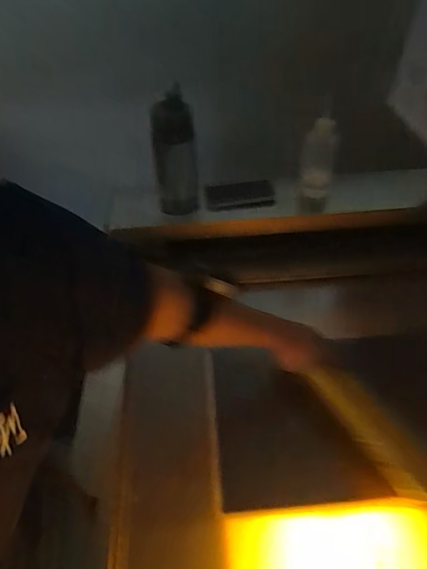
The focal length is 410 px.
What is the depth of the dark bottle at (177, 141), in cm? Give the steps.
Endpoints: (174, 83), (189, 214)
Physical size: about 27.0 cm
Size in pixels = sqrt((189 - 174)^2 + (214 - 83)^2) = 132 px
Depth = focal length * physical size / size in pixels = 410 * 27.0 / 132 = 83.9 cm
